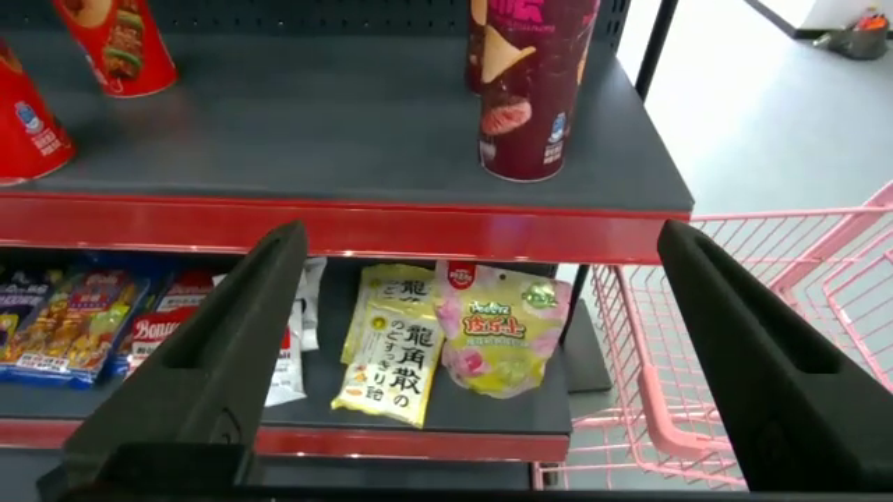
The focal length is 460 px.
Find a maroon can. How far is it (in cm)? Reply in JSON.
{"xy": [537, 32], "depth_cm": 25.4}
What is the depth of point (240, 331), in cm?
8.7
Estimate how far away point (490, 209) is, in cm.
31.7
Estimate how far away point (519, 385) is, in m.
0.647
